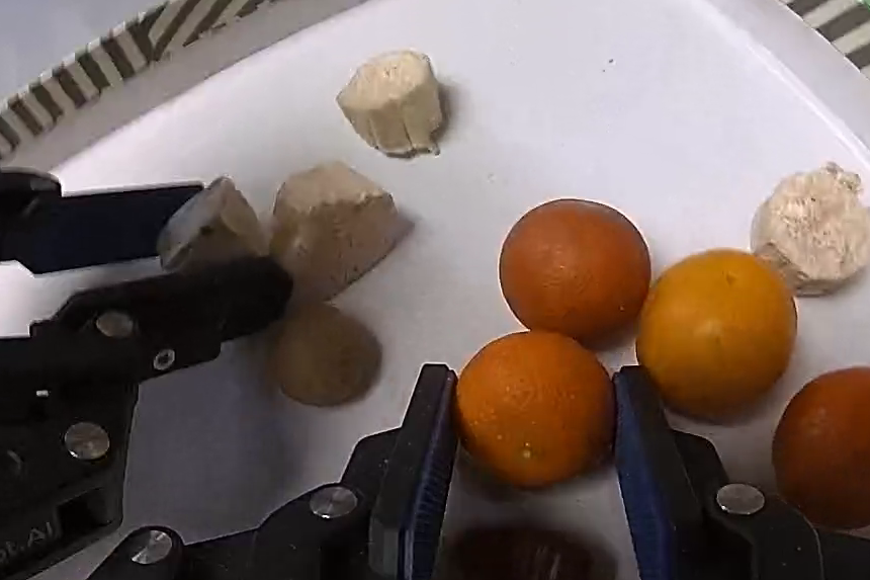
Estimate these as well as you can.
Query: Tell me if the orange located at (716, 332) would slide into a 5.4 centimeters opening without touching the sides. (Y/N)
Result: Y.
Query: Estimate the distance between the camera and the orange located at (716, 332). A rough figure will do.
Result: 11 centimeters.
Query: Estimate the distance between the camera and the tray located at (604, 30). A rough figure will do.
Result: 19 centimeters.
Query: Quick check: how far is the orange located at (716, 332) from the tray located at (604, 30)? A rough figure will do.
Result: 12 centimeters.
